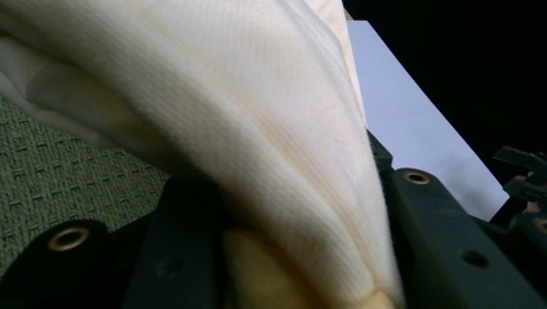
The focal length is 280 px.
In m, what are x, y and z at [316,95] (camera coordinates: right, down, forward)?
(0.011, -0.016, 0.074)

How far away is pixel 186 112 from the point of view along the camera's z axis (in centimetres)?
6.0

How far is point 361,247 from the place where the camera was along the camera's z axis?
63 millimetres

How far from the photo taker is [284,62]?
73 mm

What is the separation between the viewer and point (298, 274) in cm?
6.4

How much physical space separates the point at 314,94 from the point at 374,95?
0.499 meters

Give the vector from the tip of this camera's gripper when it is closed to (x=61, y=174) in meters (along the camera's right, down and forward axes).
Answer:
(-0.180, 0.021, 0.121)

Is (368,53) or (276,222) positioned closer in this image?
(276,222)

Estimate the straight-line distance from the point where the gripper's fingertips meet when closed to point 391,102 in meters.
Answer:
0.501

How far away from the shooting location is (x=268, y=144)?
2.49 inches

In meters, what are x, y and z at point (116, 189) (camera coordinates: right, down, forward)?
(-0.136, 0.031, 0.242)

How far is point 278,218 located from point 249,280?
0.017 metres

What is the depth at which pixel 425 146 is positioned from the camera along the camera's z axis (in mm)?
514

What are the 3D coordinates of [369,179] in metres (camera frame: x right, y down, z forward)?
(0.025, 0.006, 0.073)

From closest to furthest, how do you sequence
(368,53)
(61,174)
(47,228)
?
(47,228)
(61,174)
(368,53)

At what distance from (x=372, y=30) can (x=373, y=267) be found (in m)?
0.722

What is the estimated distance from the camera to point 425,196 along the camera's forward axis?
7.2cm

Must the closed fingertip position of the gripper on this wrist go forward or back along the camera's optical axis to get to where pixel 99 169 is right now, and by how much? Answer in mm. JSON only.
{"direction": "forward", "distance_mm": 137}

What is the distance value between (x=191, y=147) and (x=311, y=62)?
1.58 inches

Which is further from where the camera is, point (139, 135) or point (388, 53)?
point (388, 53)

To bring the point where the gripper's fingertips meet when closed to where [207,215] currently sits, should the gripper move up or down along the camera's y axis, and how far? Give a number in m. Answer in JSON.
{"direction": "down", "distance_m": 0.019}

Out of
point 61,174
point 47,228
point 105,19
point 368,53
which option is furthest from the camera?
point 368,53

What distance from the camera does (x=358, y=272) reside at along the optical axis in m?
0.061

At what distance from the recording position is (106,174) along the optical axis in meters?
0.244

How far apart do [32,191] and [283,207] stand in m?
0.243
